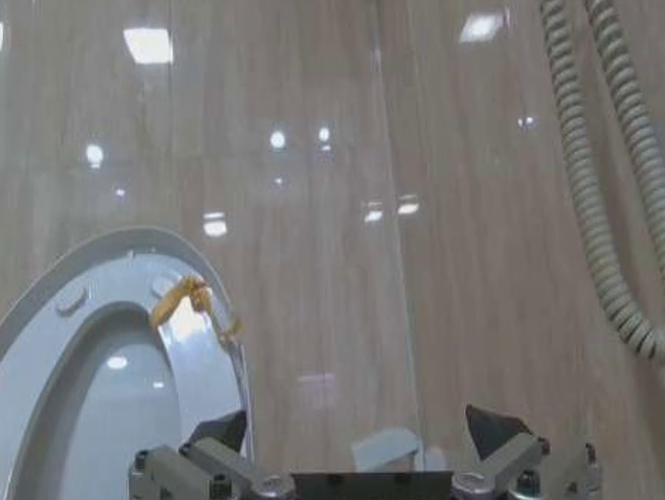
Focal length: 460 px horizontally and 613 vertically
### When you look at this photo, can you tell me which of the two, the spot at pixel (61, 14) or the lid at (95, 431), is positioned farther away from the camera that took it?
That would be the spot at pixel (61, 14).

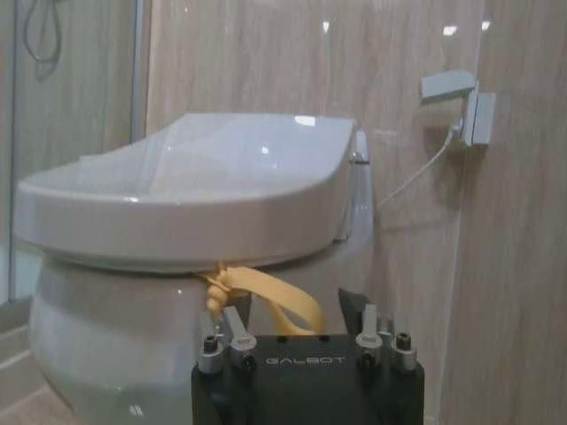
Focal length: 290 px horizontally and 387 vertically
### When you look at this photo, can you tell me which of the two, the spot at pixel (236, 75) or the strap at (266, 288), is positioned farther away from the camera that took it?
That would be the spot at pixel (236, 75).

